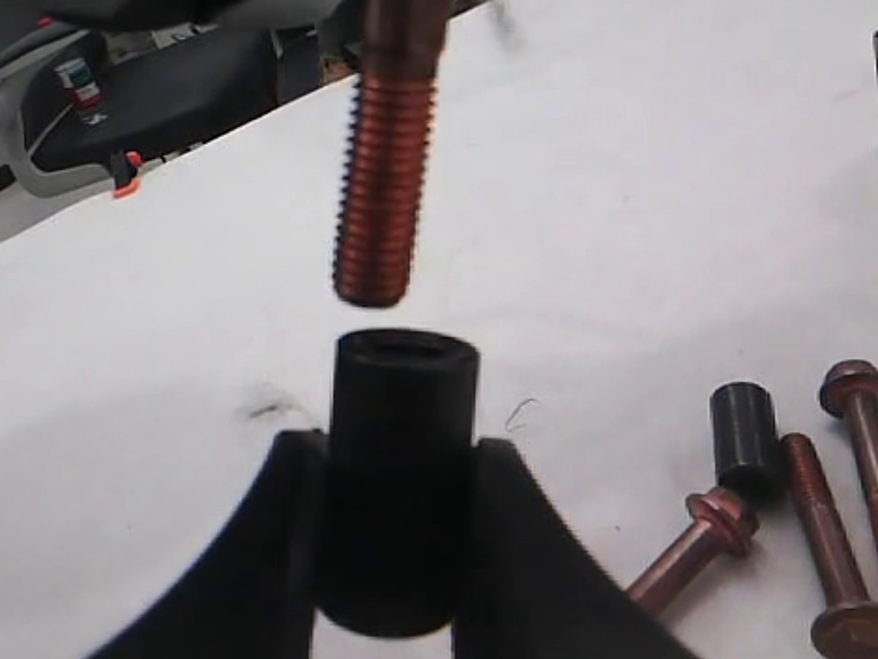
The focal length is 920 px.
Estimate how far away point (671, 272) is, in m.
0.353
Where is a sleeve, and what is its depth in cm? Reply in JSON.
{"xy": [407, 382], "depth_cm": 10.9}
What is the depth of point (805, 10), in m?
0.474
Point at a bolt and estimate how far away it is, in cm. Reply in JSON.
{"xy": [384, 169], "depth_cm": 10.3}
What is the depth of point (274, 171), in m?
0.576
